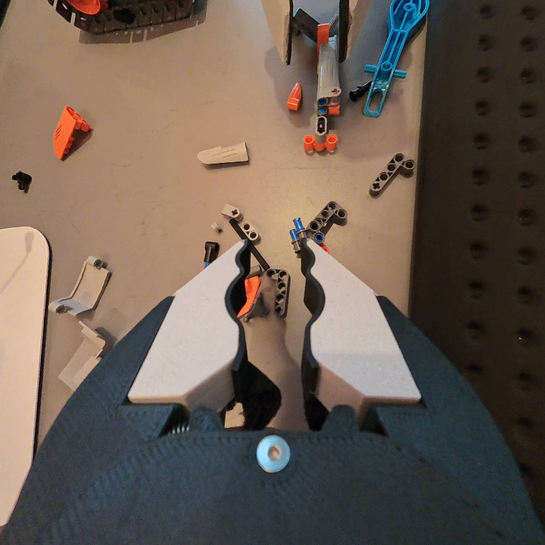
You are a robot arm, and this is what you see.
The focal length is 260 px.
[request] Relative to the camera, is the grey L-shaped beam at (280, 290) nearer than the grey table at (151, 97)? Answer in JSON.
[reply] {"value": true}
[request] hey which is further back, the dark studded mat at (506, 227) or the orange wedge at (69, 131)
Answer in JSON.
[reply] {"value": "orange wedge"}
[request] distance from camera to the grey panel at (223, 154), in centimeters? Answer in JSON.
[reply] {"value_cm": 20.0}
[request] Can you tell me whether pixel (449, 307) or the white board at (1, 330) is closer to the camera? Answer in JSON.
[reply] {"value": "pixel (449, 307)"}
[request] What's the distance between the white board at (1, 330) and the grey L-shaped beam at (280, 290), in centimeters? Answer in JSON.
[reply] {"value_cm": 23.3}
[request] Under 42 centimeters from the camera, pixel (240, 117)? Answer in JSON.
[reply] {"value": true}
